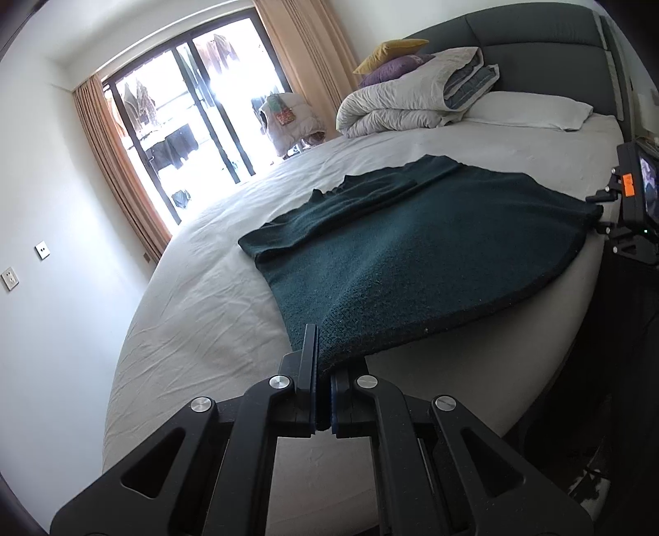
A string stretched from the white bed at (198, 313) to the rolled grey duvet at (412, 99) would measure 1251 mm.
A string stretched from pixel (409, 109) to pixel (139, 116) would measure 2756 mm.
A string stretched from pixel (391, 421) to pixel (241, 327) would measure 282 mm.
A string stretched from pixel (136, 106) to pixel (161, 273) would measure 2703 mm.
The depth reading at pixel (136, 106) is 1876 mm.
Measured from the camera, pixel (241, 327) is 313 mm away.
